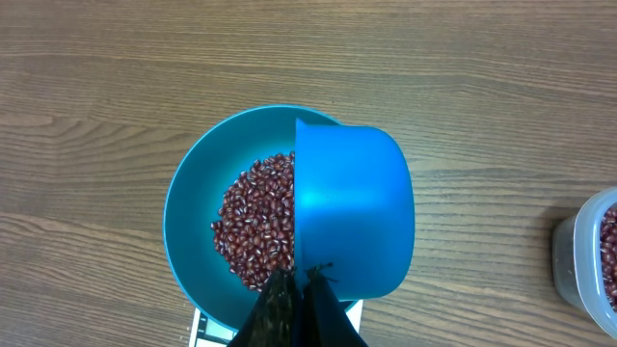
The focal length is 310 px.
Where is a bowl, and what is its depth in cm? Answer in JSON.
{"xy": [193, 212], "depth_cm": 26.3}
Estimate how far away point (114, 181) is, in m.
0.355
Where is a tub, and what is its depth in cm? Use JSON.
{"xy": [589, 260], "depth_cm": 22.1}
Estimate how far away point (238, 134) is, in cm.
26.1
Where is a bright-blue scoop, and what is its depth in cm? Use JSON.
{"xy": [352, 212], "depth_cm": 9.8}
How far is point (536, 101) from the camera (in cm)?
32.5
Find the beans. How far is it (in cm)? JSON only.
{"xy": [257, 222], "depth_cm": 27.0}
